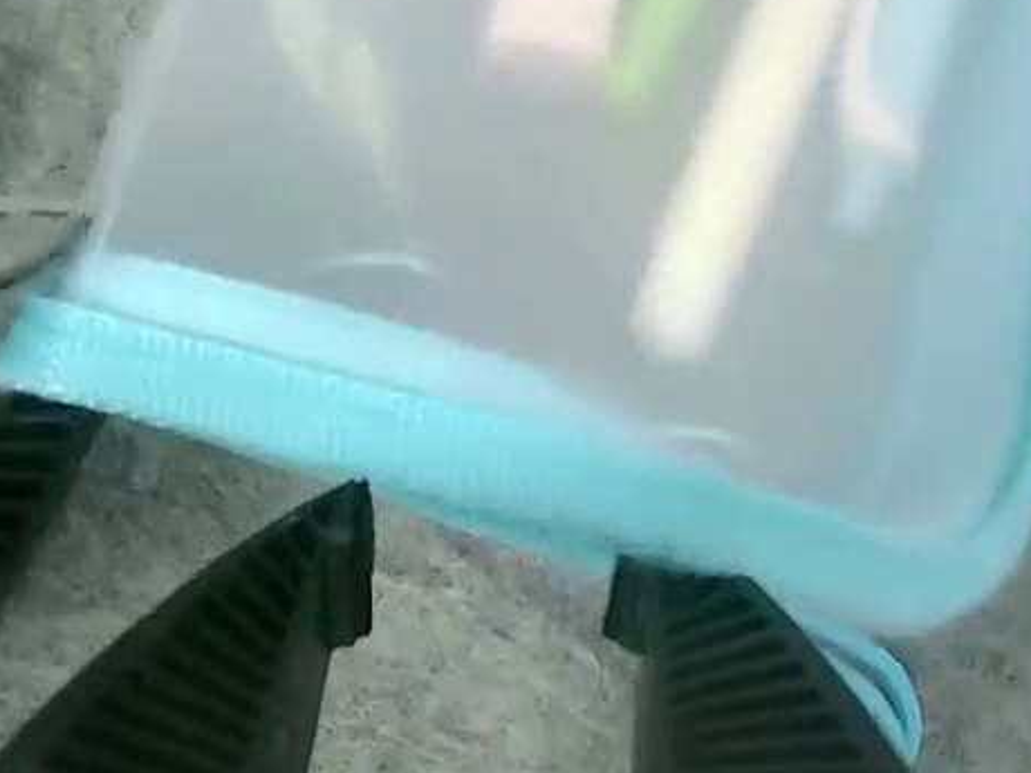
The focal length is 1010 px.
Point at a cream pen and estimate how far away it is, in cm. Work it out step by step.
Location: (729, 180)
Edges: (727, 69), (811, 100)
Size in pixels = √((811 − 727)² + (100 − 69)²) = 90 px
True size ≈ 1.6 cm
Depth = focal length × true size / size in pixels = 1010 × 1.6 / 90 = 18.0 cm
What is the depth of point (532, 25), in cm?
18.0
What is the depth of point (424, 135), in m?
0.182
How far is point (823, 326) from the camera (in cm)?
18.3
